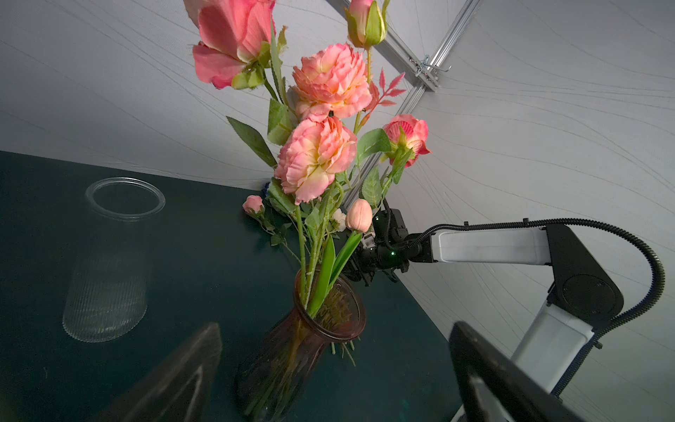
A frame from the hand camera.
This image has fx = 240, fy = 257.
Depth aside, aligning with the brown vase at column 275, row 372 needs a move of 6.9 centimeters left and 22.0 centimeters down.
The lateral offset of the pink bud at column 359, row 216 from the gripper fingertips is 3.7 centimeters right.
Measured along the approach axis, the fingertips are short of the pink bud at column 359, row 216 by 19.8 centimeters.
The forward offset of the brown vase at column 275, row 372 from the gripper's fingertips along the tool axis is 11.4 centimeters.
